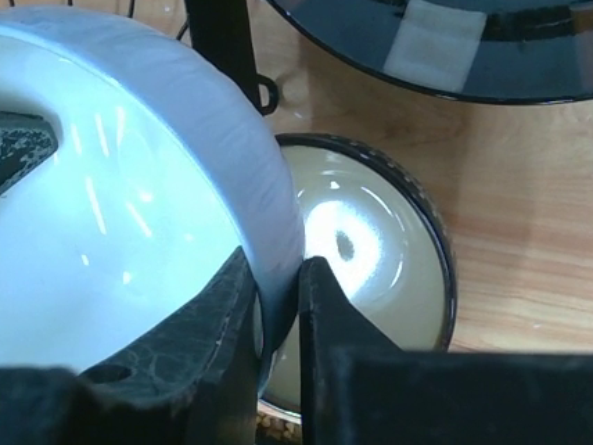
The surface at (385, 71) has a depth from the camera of 18.8 centimeters.
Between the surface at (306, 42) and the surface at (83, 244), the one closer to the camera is the surface at (83, 244).
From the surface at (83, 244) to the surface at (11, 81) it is 5.4 centimeters.
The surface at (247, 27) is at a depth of 23.3 centimeters.
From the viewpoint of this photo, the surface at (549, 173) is 23.4 centimeters away.
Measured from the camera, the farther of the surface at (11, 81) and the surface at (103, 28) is the surface at (11, 81).
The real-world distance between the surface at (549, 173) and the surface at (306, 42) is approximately 11.5 centimeters.
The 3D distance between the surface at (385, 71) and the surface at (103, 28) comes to 9.4 centimeters.
